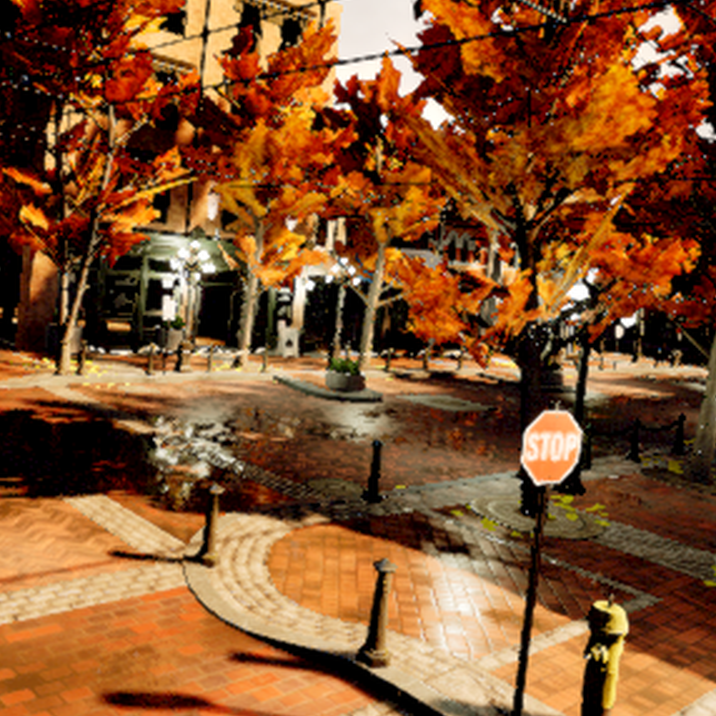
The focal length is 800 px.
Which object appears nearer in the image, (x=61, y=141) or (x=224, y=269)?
(x=61, y=141)

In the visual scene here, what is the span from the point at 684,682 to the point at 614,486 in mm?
7474

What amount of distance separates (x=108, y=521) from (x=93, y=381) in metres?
10.2

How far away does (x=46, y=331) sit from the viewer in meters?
22.3

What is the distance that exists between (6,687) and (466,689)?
363 centimetres

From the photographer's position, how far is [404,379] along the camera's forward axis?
27453 millimetres

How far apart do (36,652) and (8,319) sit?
19.6 metres

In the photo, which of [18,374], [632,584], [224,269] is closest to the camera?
[632,584]

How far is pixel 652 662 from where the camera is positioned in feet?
26.2

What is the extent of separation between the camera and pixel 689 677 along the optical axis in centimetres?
782

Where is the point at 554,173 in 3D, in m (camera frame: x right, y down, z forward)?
(2.59, -2.53, 11.18)

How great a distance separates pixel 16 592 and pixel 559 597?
5706mm

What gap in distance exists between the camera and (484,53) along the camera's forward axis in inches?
438

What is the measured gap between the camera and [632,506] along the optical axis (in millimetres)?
13723

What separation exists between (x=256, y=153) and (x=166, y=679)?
1810 cm

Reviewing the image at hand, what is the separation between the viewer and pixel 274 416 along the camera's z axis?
17997mm

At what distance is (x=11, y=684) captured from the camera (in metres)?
5.99

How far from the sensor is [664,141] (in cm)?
1088

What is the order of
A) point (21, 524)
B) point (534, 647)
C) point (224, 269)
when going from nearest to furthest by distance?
point (534, 647) < point (21, 524) < point (224, 269)

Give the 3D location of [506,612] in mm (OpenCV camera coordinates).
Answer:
(1438, 2545, 8607)

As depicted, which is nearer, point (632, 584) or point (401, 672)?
point (401, 672)

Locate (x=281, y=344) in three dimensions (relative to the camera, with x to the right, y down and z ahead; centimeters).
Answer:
(-289, -56, 2872)
